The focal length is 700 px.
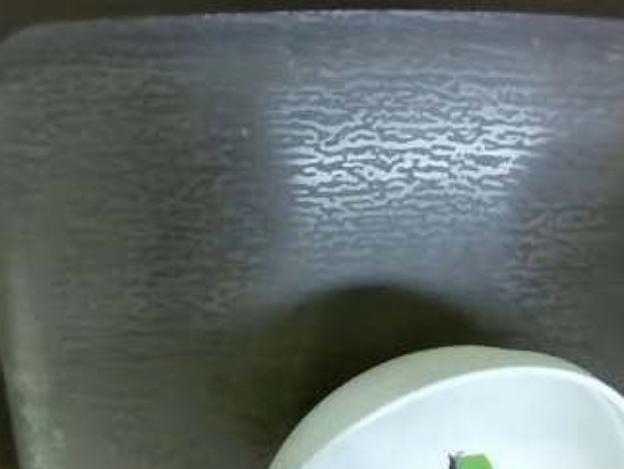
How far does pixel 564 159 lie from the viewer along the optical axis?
202 mm

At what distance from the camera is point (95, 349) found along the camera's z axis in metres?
0.18

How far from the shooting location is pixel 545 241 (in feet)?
0.68

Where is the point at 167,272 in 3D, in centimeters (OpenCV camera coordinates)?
(-3.7, 1.0, 17.9)

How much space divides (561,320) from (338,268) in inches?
3.19

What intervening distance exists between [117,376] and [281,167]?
0.235 ft

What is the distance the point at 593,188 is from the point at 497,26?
6.1 centimetres

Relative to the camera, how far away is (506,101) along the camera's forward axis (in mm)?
191

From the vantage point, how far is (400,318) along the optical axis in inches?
7.92

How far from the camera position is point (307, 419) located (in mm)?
182

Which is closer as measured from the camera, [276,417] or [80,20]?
[80,20]

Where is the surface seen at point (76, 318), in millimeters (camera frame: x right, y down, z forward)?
(-61, 22, 175)

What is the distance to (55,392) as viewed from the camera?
0.587ft

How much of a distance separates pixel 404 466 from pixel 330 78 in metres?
0.10

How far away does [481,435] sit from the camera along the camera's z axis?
0.18 meters

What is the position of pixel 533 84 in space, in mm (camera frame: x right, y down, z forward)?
(64, -42, 192)

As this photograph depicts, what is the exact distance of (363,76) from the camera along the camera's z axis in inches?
7.04

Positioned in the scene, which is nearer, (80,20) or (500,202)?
(80,20)

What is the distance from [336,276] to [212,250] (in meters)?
0.04

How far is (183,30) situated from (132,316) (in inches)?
2.96
